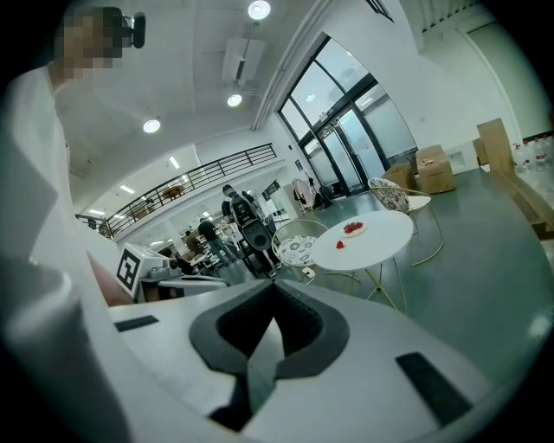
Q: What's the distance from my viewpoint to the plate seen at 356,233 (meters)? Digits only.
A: 0.57
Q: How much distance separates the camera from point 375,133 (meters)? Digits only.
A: 2.50
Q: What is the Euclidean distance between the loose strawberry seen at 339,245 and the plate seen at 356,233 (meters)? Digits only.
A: 0.12
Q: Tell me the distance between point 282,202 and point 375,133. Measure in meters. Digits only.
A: 3.94
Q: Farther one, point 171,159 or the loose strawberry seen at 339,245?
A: point 171,159
